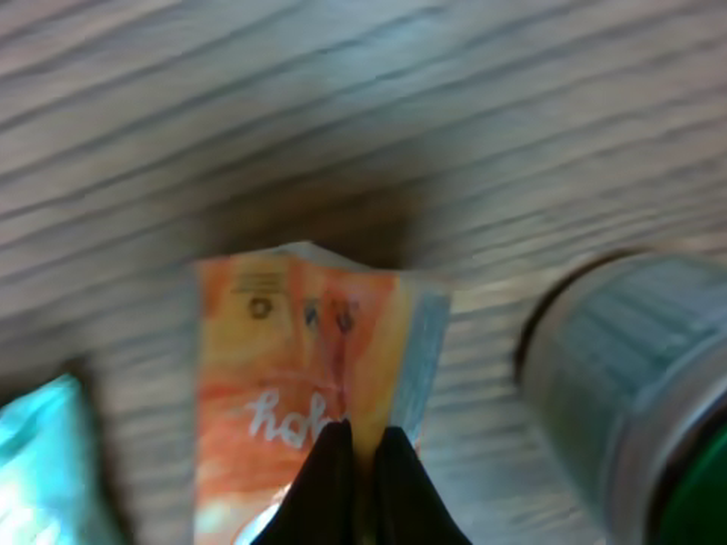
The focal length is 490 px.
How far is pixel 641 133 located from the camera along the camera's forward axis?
0.392 feet

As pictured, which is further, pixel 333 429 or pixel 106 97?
pixel 106 97

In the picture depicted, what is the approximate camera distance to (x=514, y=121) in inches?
4.63

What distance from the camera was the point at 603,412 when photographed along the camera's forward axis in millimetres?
97

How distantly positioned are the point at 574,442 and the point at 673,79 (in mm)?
90

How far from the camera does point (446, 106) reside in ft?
0.381

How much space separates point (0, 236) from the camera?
119 millimetres

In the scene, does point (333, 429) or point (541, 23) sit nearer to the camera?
point (333, 429)

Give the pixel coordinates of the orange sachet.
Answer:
(302, 380)

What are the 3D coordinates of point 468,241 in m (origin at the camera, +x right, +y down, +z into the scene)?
(0.027, -0.008, 0.124)

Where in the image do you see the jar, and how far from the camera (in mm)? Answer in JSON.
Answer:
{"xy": [694, 409], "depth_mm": 80}

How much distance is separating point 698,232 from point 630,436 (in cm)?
6.7

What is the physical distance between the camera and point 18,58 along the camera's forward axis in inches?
4.33

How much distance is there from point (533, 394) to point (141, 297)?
103 millimetres

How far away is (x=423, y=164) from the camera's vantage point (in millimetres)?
119

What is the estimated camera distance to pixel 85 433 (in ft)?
0.399

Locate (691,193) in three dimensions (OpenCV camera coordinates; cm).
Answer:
(8.4, -2.0, 12.3)

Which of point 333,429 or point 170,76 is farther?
point 170,76

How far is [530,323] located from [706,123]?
6.6cm
